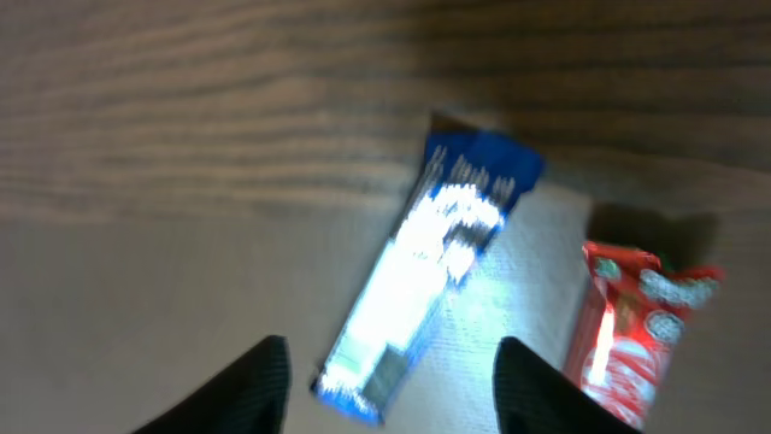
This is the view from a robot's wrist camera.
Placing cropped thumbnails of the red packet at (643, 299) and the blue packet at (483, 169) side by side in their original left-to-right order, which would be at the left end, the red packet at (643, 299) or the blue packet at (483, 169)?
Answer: The blue packet
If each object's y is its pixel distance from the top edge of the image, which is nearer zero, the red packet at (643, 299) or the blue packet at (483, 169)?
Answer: The blue packet
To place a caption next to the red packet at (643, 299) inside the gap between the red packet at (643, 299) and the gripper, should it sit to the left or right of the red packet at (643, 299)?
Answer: Left
